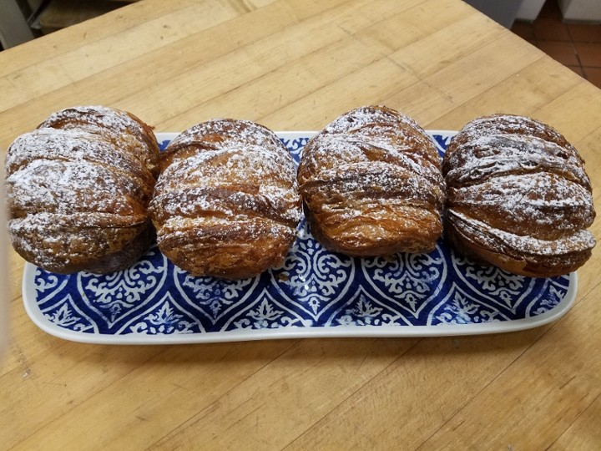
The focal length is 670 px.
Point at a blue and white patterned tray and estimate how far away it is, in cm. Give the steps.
Location: (294, 294)
Opposite edges: (27, 302), (573, 290)
Apparent size = √((573 − 27)² + (302 − 290)²) = 546 px
Actual size ≈ 36.3 cm
Depth = focal length × actual size / apparent size = 670 × 36.3 / 546 = 44.5 cm
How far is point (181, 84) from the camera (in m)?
0.584
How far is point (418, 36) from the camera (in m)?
0.632
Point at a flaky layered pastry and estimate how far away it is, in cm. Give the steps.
Location: (83, 190)
Opposite edges: (56, 271), (108, 108)
Apparent size = √((108 − 56)² + (271 − 108)²) = 171 px
Actual size ≈ 10.7 cm
Depth = focal length × actual size / apparent size = 670 × 10.7 / 171 = 41.9 cm
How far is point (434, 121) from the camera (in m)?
0.571
